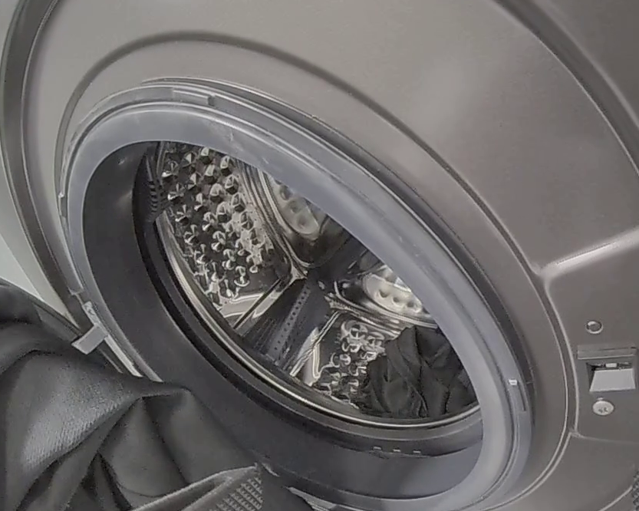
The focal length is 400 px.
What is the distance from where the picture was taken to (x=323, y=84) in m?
0.120

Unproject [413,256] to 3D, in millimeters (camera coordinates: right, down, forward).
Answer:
(31, 0, 130)

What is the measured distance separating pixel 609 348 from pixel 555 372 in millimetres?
24

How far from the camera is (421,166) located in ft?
0.382

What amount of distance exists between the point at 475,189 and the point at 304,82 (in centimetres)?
6.3

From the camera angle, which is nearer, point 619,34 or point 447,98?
point 619,34

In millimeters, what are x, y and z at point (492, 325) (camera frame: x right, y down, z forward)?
(59, 24, 127)

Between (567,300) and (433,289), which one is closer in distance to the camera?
(567,300)

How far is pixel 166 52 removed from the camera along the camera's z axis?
5.79 inches

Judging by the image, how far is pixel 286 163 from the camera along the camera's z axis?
137mm

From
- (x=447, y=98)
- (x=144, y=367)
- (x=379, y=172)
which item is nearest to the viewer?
(x=447, y=98)

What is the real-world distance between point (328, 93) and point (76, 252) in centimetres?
24.4

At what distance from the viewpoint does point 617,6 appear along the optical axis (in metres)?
0.061

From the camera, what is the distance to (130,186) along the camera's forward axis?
27.7 cm

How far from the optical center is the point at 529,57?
0.080 meters

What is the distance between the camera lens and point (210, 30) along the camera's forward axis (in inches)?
5.15

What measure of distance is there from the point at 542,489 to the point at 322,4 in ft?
0.789
